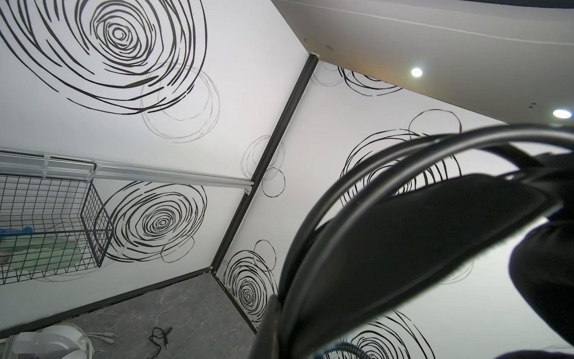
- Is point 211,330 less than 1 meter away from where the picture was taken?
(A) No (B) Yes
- B
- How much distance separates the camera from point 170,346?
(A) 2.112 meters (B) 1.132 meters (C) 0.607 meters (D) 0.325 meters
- C
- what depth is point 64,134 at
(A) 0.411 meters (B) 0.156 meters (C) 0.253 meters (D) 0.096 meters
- A
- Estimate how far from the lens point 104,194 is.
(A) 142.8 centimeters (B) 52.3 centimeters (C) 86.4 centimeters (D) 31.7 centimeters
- B
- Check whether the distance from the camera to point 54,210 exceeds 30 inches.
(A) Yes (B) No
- B
